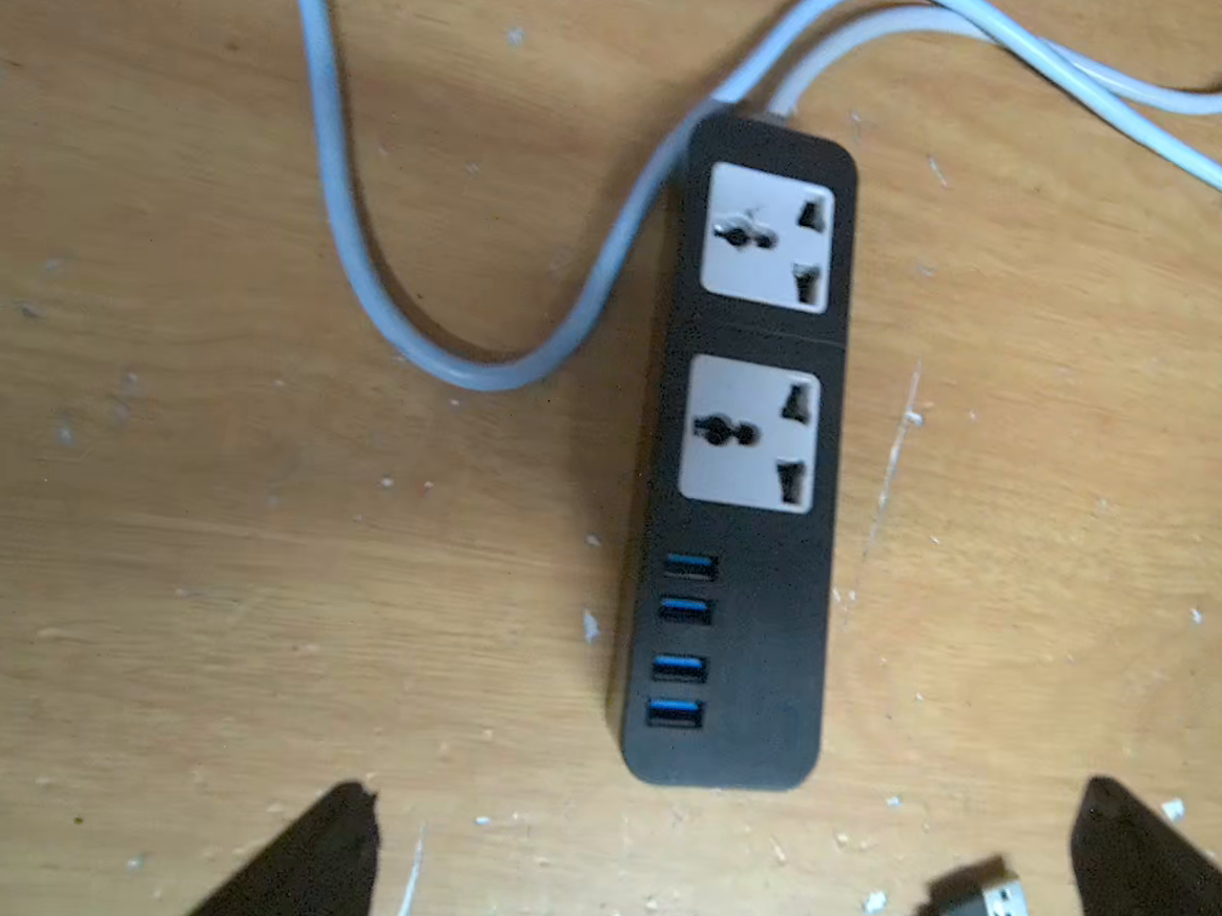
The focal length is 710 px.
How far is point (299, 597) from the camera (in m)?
0.176
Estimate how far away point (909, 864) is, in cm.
20.2
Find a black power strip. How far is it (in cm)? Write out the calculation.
Location: (730, 591)
Endpoints: (716, 786), (762, 120)
Size in pixels = √((762 − 716)² + (786 − 120)²) = 668 px
Physical size ≈ 15.7 cm
Depth = focal length × physical size / size in pixels = 710 × 15.7 / 668 = 16.7 cm
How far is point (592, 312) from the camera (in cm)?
19.9
